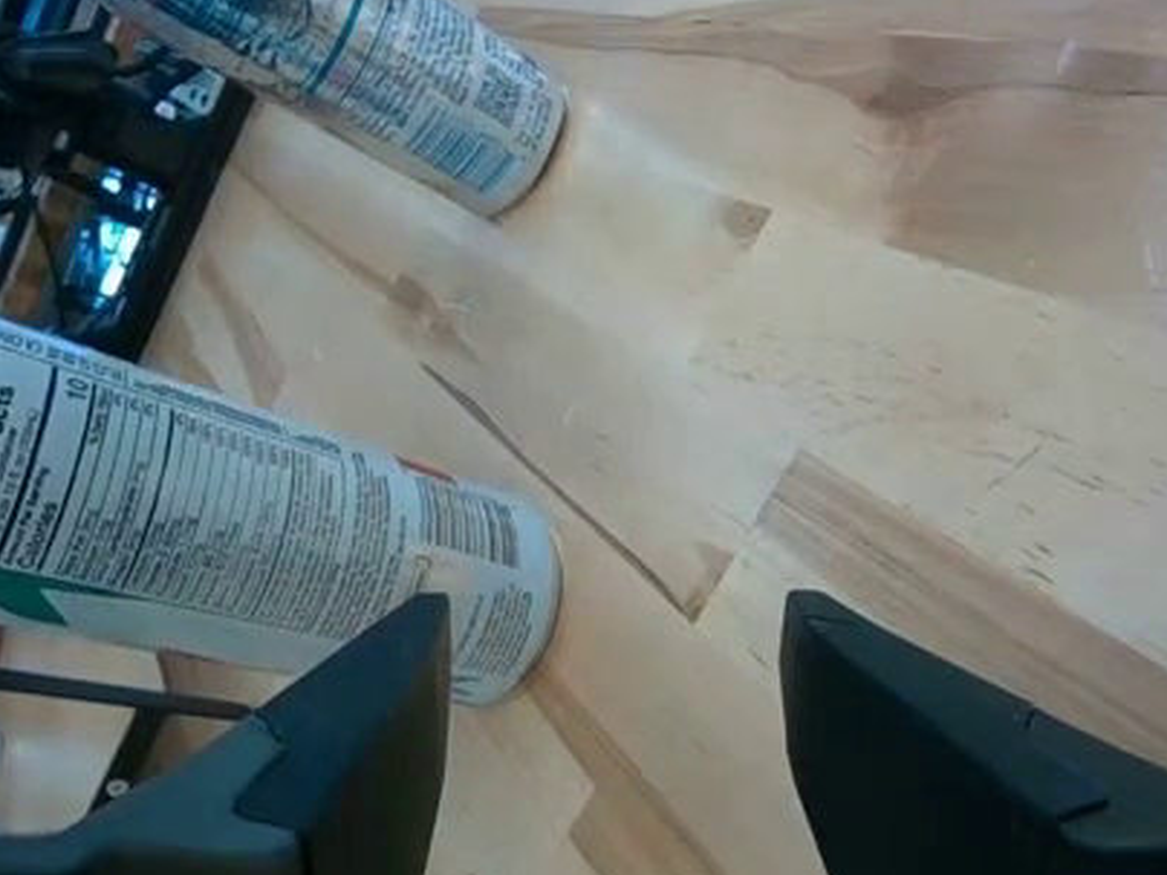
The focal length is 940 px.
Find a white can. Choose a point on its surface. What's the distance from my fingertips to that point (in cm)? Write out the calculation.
Where the fingertips would meet: at (635, 652), depth: about 10.9 cm
White can: at (44, 489), depth: about 16.6 cm
Ahead = object depth - fingertip depth = 16.6 - 10.9 = 5.7 cm
Right of the fingertips: about -9.9 cm
Down from the fingertips: about -1.9 cm
Total distance = sqrt(ahead^2 + right^2 + down^2) = sqrt(5.7^2 + (-9.9)^2 + (-1.9)^2) = 11.6 cm
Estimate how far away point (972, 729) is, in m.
0.071
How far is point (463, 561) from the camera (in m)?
0.219
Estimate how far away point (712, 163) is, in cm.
24.4
